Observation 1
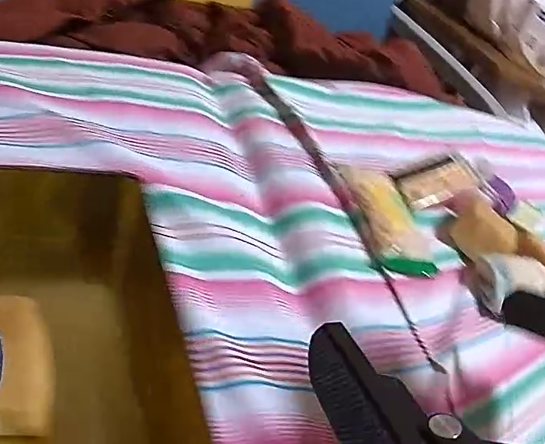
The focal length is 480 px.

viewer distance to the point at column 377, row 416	0.086 m
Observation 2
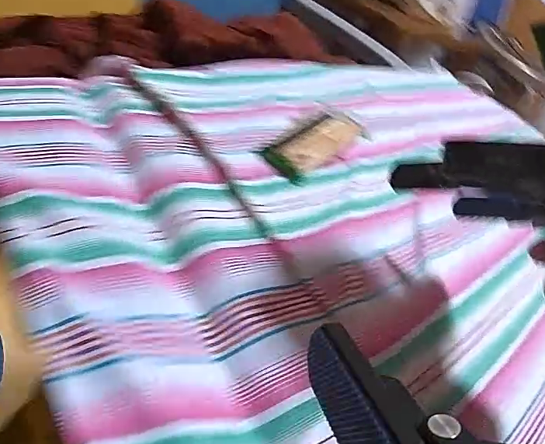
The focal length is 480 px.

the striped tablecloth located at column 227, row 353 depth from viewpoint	0.265 m
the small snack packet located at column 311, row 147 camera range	0.427 m
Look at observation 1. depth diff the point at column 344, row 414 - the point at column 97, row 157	-0.199 m
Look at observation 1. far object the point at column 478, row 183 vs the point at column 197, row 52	the point at column 197, row 52
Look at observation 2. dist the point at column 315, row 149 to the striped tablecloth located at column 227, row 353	0.223 m
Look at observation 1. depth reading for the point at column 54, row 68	0.364 m
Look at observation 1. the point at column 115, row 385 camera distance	0.207 m
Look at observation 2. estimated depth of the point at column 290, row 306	0.296 m
